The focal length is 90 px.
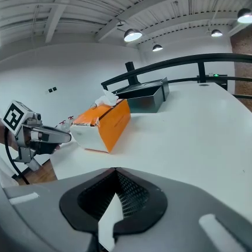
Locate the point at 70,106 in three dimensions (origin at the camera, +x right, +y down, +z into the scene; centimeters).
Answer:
(-157.9, -57.8, 219.7)

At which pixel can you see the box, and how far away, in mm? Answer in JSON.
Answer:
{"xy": [146, 97], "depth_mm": 270}

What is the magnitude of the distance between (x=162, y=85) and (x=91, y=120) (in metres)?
0.309

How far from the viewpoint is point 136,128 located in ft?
0.803

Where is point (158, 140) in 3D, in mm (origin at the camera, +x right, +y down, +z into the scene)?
(70, 30, 185)

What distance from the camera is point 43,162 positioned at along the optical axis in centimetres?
162.7

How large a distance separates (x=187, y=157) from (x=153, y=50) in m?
5.519

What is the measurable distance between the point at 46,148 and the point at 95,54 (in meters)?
3.804

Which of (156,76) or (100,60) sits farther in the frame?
(156,76)

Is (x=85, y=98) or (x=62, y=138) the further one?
(x=85, y=98)

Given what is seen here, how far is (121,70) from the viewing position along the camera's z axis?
3670 millimetres

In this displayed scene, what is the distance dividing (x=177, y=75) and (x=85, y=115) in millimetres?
5838

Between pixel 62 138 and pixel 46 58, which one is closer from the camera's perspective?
pixel 62 138

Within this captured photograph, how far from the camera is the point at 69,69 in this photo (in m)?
2.063

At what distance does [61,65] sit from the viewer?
184.9 centimetres

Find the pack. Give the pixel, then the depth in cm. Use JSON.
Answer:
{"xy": [101, 123], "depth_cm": 16.9}

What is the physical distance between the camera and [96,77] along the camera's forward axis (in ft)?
9.106

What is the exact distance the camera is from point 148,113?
0.990 feet

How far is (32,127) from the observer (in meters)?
0.155
